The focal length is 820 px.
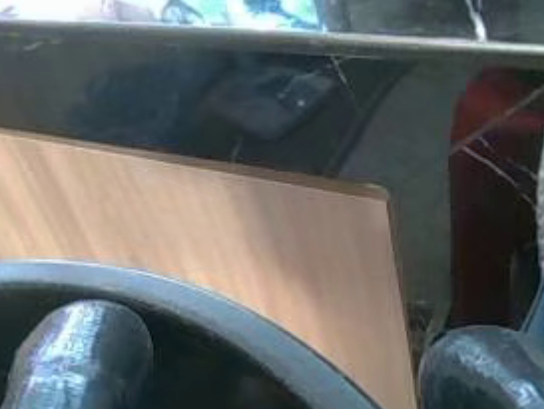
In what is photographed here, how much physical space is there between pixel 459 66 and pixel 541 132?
0.052m

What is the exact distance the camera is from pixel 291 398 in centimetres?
17.4

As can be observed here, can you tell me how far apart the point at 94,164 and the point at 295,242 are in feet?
0.601

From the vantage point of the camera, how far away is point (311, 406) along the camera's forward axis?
6.62 inches

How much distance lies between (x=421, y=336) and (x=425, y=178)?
14.9cm

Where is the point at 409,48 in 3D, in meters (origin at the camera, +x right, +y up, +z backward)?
(0.066, 0.075, -0.407)

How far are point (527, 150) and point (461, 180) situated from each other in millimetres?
44

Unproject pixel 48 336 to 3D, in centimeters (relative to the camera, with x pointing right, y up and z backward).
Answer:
(-2.5, -1.4, -8.7)

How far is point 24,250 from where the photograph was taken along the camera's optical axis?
2.696 feet

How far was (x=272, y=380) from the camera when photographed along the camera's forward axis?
7.04 inches

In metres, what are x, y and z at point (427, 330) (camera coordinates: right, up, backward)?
(0.106, -0.087, -0.562)

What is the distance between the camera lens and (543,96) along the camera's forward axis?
1.293 ft

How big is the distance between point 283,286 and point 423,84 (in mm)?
242

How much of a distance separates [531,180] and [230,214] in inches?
9.04

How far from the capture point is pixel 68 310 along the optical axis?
94 millimetres

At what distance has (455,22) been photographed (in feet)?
1.343

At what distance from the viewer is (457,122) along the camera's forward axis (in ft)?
1.401

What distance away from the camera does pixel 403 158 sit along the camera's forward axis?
46.3 cm
